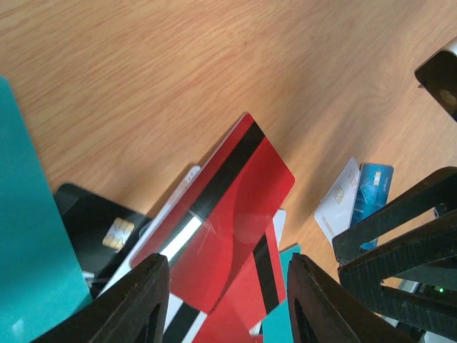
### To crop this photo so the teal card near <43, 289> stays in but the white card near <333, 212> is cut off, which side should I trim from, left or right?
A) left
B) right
B

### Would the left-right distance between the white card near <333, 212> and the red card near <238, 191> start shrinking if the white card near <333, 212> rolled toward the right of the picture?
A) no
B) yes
A

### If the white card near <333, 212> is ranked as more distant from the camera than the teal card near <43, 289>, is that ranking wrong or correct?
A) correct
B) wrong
A

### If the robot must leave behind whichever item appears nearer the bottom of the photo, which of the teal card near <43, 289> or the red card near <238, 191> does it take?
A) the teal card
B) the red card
B

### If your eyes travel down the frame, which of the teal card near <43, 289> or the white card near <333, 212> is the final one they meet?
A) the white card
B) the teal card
B

